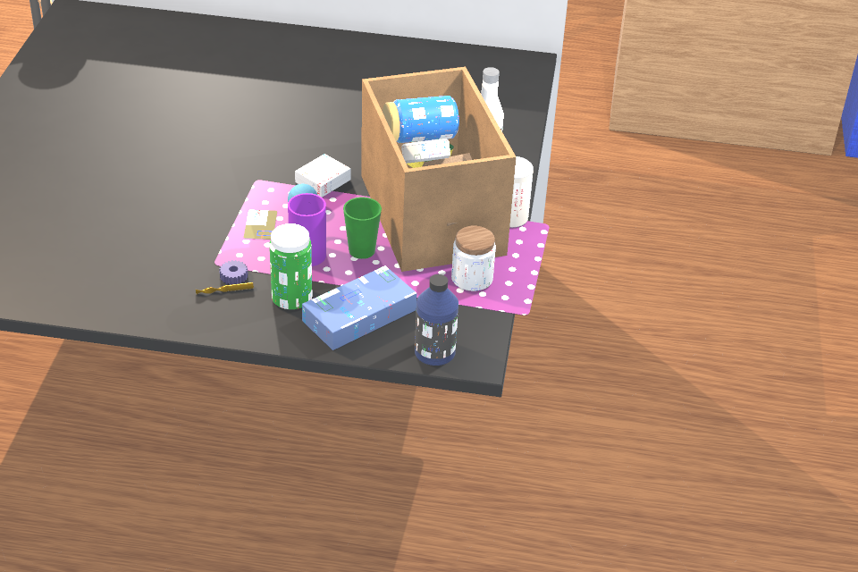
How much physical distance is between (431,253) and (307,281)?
0.798 feet

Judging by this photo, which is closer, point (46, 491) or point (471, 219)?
point (471, 219)

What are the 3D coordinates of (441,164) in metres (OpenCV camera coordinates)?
(0.022, -0.219, 2.640)

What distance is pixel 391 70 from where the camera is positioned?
3154 millimetres

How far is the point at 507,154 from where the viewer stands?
8.403 ft

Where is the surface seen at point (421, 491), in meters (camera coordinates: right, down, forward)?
(-0.016, 0.428, 3.061)

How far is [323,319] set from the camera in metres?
2.47

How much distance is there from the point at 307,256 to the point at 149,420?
0.88 metres

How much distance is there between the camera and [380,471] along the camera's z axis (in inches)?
121.99

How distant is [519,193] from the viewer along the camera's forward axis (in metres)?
2.69

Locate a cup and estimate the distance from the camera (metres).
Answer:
(362,226), 2.603 metres

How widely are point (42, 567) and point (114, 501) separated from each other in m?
0.21

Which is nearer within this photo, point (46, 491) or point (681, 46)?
point (46, 491)

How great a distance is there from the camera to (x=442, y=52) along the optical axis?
10.557 feet

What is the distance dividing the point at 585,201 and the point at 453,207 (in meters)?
1.33

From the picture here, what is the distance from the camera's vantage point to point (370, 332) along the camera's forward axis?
2.51 m

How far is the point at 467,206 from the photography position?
258.4cm

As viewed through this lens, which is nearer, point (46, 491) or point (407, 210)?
point (407, 210)
